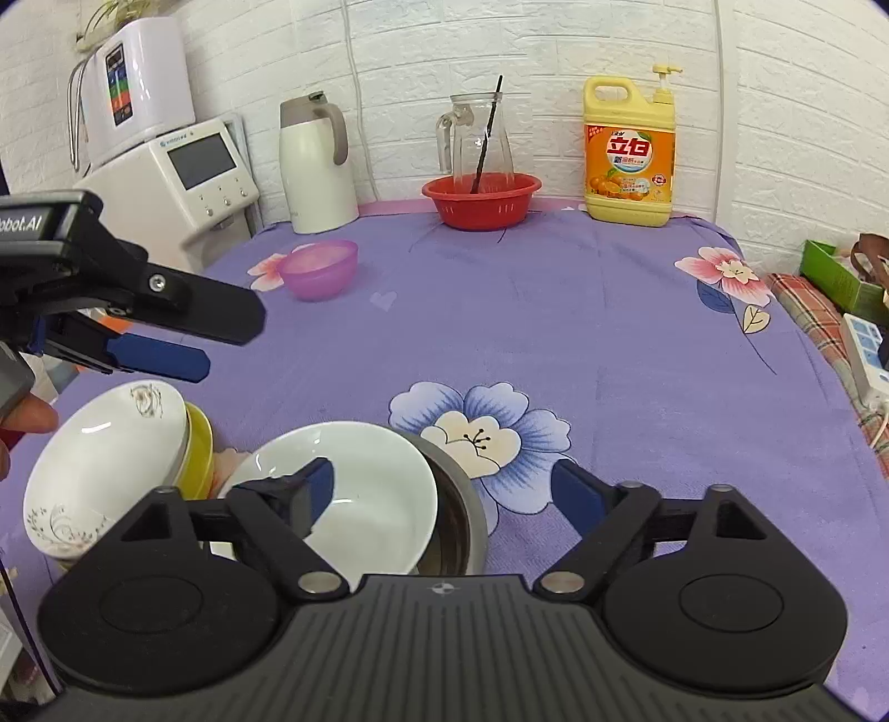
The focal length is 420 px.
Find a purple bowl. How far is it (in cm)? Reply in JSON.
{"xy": [320, 270], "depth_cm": 42.7}
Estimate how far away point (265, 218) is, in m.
0.86
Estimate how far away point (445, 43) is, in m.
0.57
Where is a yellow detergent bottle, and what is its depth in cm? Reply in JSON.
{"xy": [628, 156], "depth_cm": 51.6}
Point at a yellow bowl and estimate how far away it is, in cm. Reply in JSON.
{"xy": [200, 450], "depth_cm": 24.4}
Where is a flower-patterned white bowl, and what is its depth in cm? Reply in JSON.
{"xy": [100, 461], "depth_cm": 24.7}
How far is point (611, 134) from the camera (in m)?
0.51
